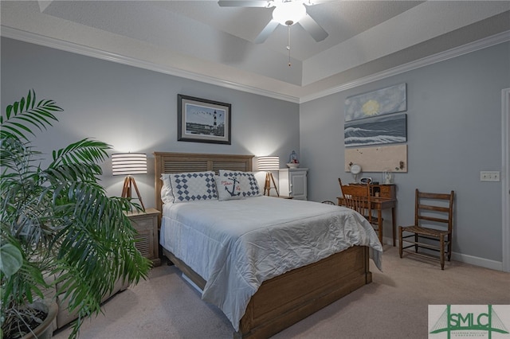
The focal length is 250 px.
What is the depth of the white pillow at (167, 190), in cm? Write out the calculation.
Edge pixels: (165, 173), (168, 203)
Real size ≈ 38.9 cm
Size in the image = sqrt((168 - 165)^2 + (203 - 173)^2) = 30 px
Depth = focal length * real size / size in the image = 250 * 38.9 / 30 = 324.2 cm
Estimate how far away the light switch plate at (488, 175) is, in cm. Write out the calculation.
Edge pixels: (479, 176), (500, 176)
Real size ≈ 23.7 cm
Size in the image = 500 - 479 = 21 px
Depth = focal length * real size / size in the image = 250 * 23.7 / 21 = 282.1 cm
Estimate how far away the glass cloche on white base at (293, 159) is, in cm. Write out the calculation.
Edge pixels: (295, 151), (289, 168)
Real size ≈ 36.1 cm
Size in the image = sqrt((295 - 289)^2 + (168 - 151)^2) = 18 px
Depth = focal length * real size / size in the image = 250 * 36.1 / 18 = 501.4 cm
